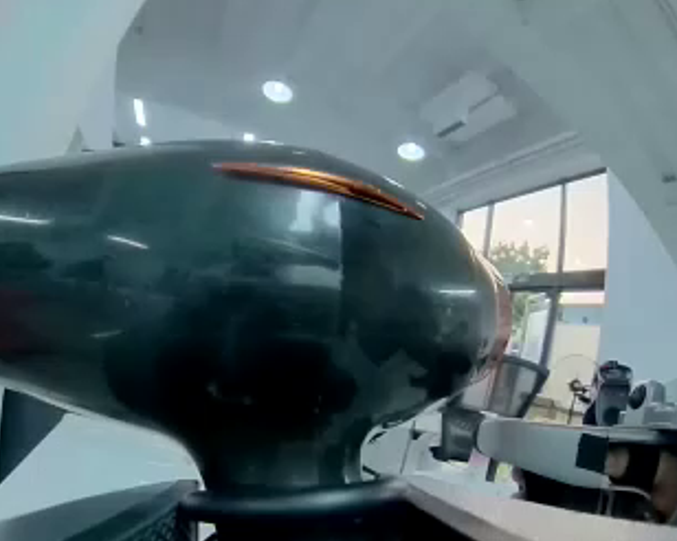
What's the camera's distance to the hair dryer at 139,284? Roughly is fine. Tell me briefly.

Maybe 64 mm.

What's the camera's distance to the spot at 86,372? Roughly is fine. Tell me briefly.

Maybe 64 mm.

What's the camera's distance to the spot at 414,275? Roughly is fine. Tell me briefly.

Maybe 86 mm.

What's the camera's distance to the spot at 522,113? Roughly is fine. Tell me briefly.

Maybe 5060 mm.

What's the camera's distance to the spot at 196,84? Roughly is fine. Tell me briefly.

Maybe 5213 mm.

What's the camera's distance to the spot at 304,141? Roughly is fine. Tell me briefly.

Maybe 6638 mm.

Give me the depth of the spot at 308,495. Roughly is fine. Tell me briefly.

71 mm, roughly.

